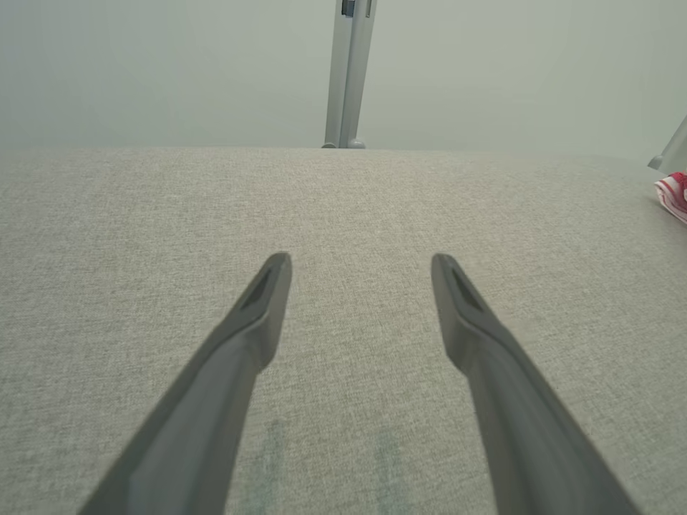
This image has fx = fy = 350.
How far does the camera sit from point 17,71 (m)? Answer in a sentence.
The z-distance from the camera to point 17,71 is 0.499 m.
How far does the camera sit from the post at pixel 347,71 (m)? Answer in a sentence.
The z-distance from the camera to the post at pixel 347,71 is 0.640 m.
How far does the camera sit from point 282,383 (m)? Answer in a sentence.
The z-distance from the camera to point 282,383 is 0.166 m.
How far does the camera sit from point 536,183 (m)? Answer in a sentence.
The z-distance from the camera to point 536,183 is 0.375 m.
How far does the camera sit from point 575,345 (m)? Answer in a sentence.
The z-distance from the camera to point 575,345 is 0.205 m.
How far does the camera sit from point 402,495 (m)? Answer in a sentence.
The z-distance from the camera to point 402,495 is 0.140 m.
